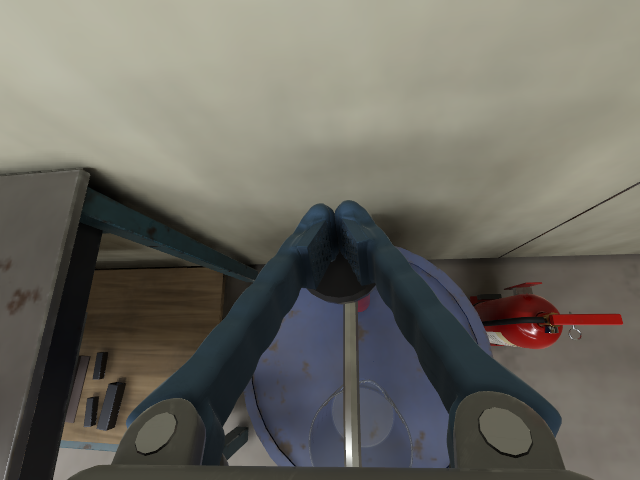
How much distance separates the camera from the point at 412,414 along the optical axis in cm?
47.5

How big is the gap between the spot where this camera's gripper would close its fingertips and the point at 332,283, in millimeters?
37

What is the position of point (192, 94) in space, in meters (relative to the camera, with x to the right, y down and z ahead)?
(-0.151, -0.173, 0.360)

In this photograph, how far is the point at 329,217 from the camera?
16.0cm

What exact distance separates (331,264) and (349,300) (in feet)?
0.082

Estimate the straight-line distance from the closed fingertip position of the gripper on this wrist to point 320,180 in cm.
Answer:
40.8

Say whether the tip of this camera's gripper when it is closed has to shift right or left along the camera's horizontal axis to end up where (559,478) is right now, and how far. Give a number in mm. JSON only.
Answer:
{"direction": "right", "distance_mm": 26}

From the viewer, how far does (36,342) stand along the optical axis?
0.433m

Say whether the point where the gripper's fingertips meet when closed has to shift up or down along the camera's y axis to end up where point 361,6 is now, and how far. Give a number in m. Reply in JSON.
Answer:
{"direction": "up", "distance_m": 0.192}

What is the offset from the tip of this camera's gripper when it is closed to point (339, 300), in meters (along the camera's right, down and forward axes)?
(0.002, 0.045, 0.010)

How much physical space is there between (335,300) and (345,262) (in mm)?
24

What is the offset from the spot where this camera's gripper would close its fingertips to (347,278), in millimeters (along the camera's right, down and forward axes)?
(7, 32, 12)

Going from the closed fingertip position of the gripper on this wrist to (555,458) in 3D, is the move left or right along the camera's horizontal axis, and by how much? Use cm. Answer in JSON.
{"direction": "right", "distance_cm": 3.3}

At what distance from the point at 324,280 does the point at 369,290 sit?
28 mm

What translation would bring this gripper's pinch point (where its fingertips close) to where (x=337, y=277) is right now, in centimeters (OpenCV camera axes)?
(0.1, 3.1, 1.3)

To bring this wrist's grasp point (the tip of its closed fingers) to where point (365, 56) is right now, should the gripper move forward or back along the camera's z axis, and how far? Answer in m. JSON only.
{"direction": "forward", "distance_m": 0.132}

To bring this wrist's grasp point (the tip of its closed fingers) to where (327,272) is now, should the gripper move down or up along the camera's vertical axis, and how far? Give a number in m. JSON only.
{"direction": "down", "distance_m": 0.029}

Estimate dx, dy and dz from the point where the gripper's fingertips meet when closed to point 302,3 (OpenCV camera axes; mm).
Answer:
(-25, -193, 81)

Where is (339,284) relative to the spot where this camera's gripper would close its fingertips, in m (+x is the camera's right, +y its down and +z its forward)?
(0.002, 0.036, 0.011)

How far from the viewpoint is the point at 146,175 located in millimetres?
554
